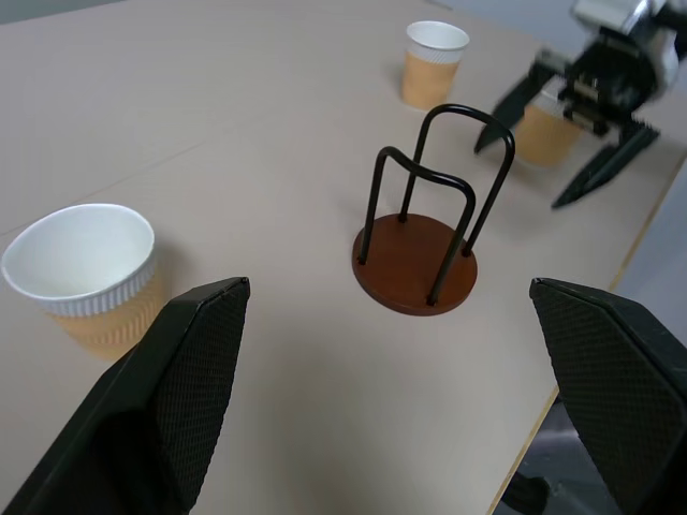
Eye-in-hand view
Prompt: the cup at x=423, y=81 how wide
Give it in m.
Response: about 0.060m

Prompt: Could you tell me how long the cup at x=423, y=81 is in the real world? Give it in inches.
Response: about 4.0in

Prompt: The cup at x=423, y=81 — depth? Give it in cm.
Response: about 48.5cm

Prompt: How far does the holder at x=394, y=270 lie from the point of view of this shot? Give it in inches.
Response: about 13.2in

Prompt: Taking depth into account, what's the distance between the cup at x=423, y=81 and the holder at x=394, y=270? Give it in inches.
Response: about 10.5in

